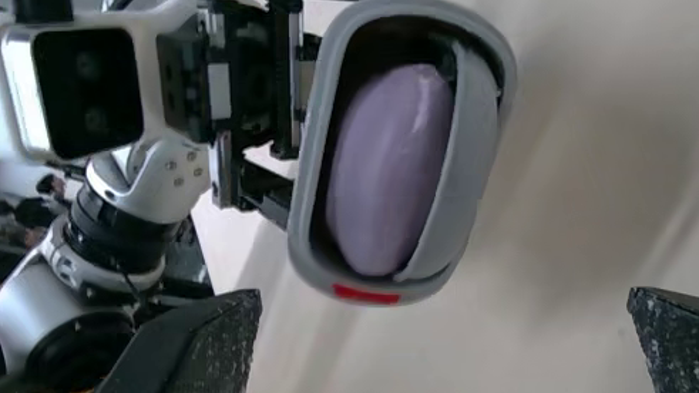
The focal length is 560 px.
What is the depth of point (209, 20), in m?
0.186
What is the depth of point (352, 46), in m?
0.123
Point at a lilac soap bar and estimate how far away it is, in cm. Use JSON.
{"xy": [383, 178], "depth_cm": 11.8}
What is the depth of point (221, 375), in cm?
8.1
